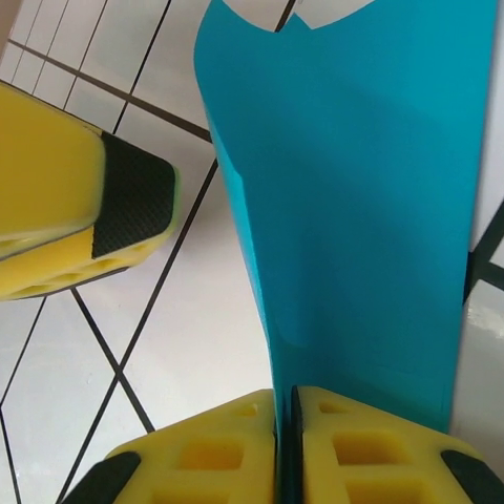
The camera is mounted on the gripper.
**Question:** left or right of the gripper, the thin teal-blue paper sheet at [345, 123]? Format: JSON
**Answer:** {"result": "right"}

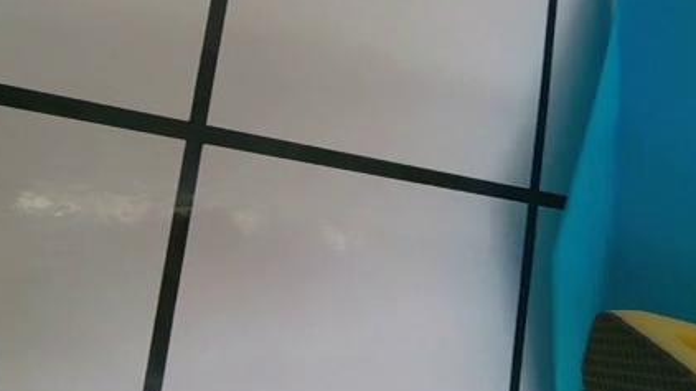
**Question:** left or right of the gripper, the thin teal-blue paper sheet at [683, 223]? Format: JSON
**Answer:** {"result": "right"}

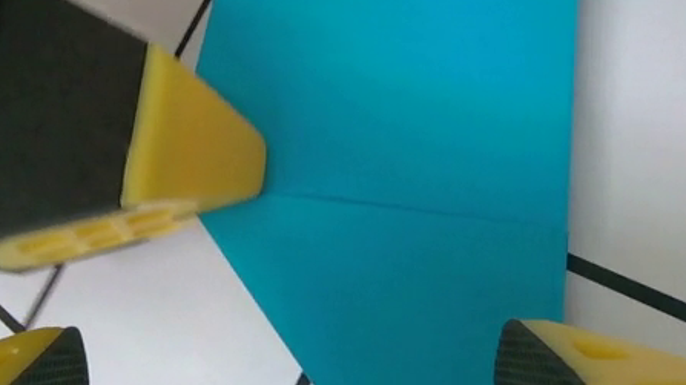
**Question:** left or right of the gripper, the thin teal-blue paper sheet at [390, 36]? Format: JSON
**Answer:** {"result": "right"}

